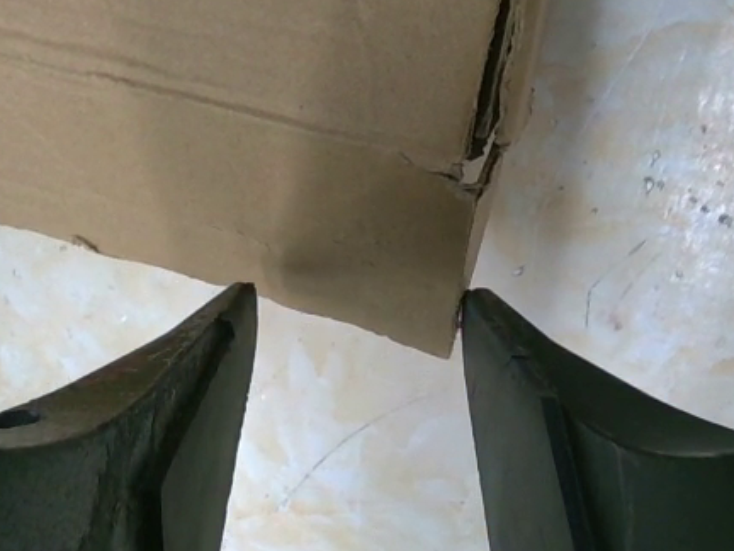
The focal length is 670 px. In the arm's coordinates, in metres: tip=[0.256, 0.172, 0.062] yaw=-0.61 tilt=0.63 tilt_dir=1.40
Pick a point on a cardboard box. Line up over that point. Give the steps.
Cardboard box: at (220, 43)
Spot straight below the gripper: (352, 308)
Error right in the image ~ -0.023 m
Error up in the image ~ 0.057 m
Image right, in the arm's axes = (cos(yaw), sin(yaw)) = (cos(-0.61), sin(-0.61)) = (0.820, -0.573)
Image up, in the arm's axes = (-sin(yaw), cos(yaw)) = (0.573, 0.820)
Move = error right * image right + error up * image up = -0.023 * (0.820, -0.573) + 0.057 * (0.573, 0.820) = (0.014, 0.060) m
Goal = tip + move = (0.256, 0.172) + (0.014, 0.060) = (0.270, 0.232) m
Length of the move = sqrt(0.014**2 + 0.060**2) = 0.062 m
Lined up already (within 0.02 m)? 0.062 >= 0.02, so no
